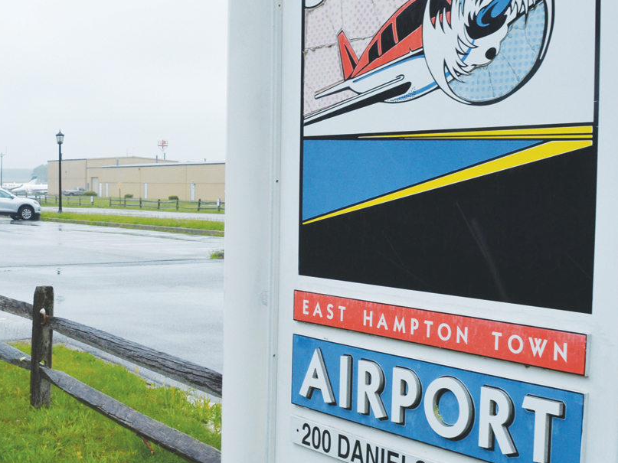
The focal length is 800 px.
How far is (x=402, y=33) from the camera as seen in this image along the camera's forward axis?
1.95 m

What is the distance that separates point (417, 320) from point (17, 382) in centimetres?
551

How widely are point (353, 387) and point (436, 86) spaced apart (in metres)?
0.78

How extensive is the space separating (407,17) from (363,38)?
157 mm

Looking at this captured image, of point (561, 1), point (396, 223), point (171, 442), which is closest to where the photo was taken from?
point (561, 1)

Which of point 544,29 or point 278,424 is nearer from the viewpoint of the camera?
point 544,29

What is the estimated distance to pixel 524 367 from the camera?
69.8 inches

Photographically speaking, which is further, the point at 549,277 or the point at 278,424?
the point at 278,424

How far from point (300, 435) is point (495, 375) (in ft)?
2.10

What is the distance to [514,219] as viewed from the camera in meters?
1.81

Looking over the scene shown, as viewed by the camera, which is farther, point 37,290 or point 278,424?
point 37,290

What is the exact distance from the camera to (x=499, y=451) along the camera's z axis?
181cm

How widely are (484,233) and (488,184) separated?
11 cm

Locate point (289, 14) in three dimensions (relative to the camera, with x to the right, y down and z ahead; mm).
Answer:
(-57, -602, 2226)

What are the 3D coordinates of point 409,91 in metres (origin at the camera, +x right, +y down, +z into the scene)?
(0.23, -0.33, 1.94)

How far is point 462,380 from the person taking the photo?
1.87 m

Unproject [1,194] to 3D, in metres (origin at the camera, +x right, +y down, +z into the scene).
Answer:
(-14.89, -1.82, 37.13)

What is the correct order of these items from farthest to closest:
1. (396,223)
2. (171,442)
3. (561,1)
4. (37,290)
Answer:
(37,290), (171,442), (396,223), (561,1)

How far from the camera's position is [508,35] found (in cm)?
176

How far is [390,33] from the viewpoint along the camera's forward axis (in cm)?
197

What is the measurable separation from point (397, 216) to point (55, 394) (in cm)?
505

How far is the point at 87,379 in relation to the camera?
6.94m

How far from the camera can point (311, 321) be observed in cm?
220
